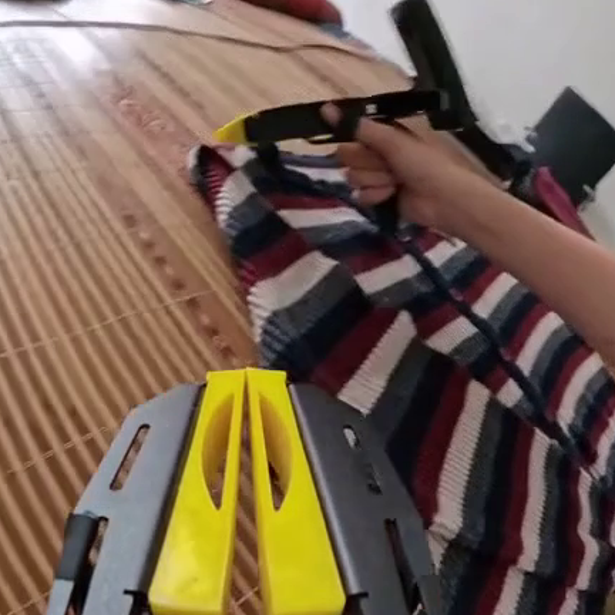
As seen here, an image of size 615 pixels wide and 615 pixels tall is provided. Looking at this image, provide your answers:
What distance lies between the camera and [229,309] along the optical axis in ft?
1.396

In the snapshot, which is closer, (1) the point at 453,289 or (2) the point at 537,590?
(2) the point at 537,590

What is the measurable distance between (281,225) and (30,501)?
1.380 ft

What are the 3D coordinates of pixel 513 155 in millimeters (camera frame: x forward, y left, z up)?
(1175, -660, 491)

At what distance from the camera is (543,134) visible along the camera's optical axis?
2825mm

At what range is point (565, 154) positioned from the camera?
9.036 feet

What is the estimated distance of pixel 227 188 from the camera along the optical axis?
510mm

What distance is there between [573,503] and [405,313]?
41.5 centimetres

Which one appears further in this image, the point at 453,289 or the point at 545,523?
the point at 453,289

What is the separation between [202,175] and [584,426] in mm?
815

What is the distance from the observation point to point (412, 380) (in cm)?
50.3

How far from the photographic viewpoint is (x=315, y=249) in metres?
0.529

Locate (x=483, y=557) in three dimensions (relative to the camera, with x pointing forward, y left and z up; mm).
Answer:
(396, -221, -282)

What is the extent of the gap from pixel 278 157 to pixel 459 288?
0.393 m

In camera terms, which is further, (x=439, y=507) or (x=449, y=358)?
(x=449, y=358)

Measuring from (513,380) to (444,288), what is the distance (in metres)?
0.196

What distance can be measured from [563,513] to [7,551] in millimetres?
693

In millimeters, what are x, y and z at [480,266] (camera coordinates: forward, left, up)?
(820, -365, 92)

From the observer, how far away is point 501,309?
0.758 metres

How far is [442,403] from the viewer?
50.7cm

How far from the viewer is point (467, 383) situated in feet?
1.828
